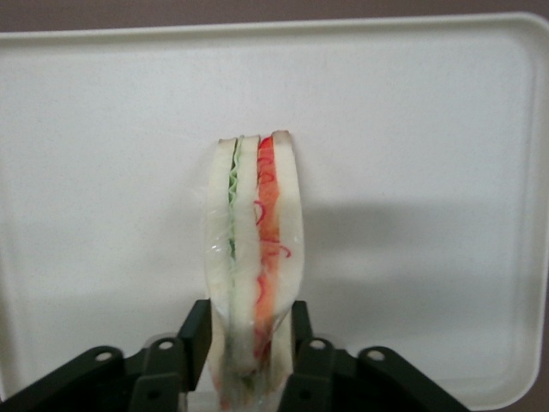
Operator: Give me the depth of the tray at (429, 128). Answer in mm. Leave out the unit.
Robot: 214
Operator: Give me the depth of the surface at (75, 255). Answer in mm. Leave out the unit.
Robot: 223
Operator: Give me the depth of the sandwich at (255, 248). Answer in mm. Leave out the unit.
Robot: 155
Operator: Give me the depth of the surface at (114, 199). Answer in mm. Leave out the unit.
Robot: 218
Operator: Give me the depth of the surface at (81, 93). Answer in mm. Leave out the unit.
Robot: 207
